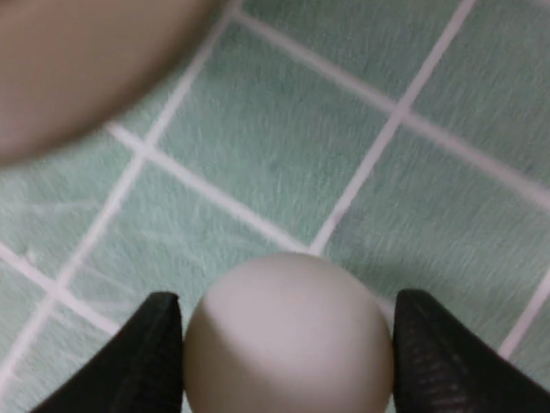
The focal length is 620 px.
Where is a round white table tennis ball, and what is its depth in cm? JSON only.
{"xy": [287, 347], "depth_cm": 9.9}
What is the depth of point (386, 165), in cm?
13.9
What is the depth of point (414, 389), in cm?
10.1
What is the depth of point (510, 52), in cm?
13.9
